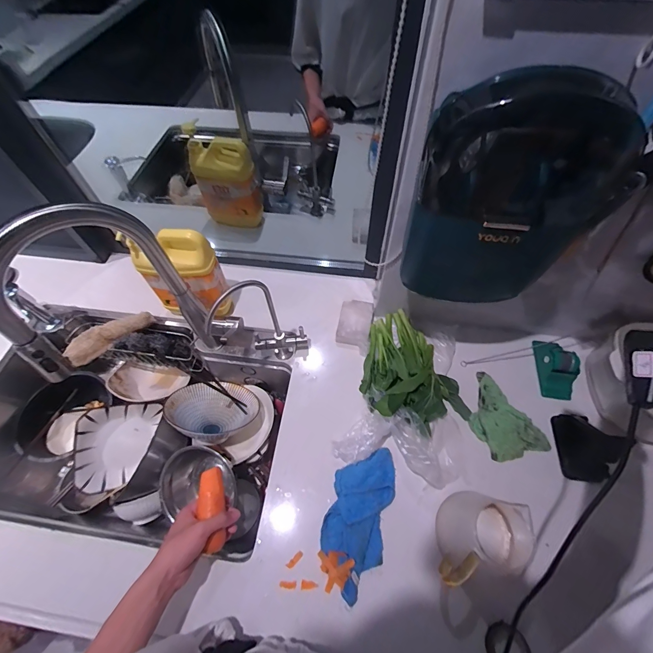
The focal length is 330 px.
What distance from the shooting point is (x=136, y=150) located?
43.50 inches

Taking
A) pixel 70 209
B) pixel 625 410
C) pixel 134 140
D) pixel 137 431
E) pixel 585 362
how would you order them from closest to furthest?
1. pixel 70 209
2. pixel 625 410
3. pixel 585 362
4. pixel 137 431
5. pixel 134 140

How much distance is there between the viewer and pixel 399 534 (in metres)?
0.536

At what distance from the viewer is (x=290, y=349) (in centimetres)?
72.2

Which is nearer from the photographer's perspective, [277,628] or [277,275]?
[277,628]

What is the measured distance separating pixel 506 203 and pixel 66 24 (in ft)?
8.400

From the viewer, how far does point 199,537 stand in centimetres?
45.0

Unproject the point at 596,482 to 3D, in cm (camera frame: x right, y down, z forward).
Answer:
(46.8, 27.0, 56.5)

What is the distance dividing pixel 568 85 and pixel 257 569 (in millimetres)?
730

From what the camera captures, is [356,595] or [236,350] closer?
[356,595]

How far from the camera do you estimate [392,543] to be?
1.743ft

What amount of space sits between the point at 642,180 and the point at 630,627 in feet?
1.372

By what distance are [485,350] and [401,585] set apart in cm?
46.3

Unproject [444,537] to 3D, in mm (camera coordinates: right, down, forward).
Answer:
(183, 327, 507)

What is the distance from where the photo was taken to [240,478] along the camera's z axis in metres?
0.734

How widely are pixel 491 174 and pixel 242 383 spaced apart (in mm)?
680

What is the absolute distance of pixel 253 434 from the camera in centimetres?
76.6

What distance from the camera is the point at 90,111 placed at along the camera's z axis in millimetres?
1176

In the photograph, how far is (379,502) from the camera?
21.63 inches

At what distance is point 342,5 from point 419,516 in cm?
123.6

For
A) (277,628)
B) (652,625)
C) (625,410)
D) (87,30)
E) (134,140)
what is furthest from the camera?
(87,30)

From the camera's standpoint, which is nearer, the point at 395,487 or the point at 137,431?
the point at 395,487

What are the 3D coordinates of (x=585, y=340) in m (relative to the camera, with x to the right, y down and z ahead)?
(0.563, 0.030, 0.710)
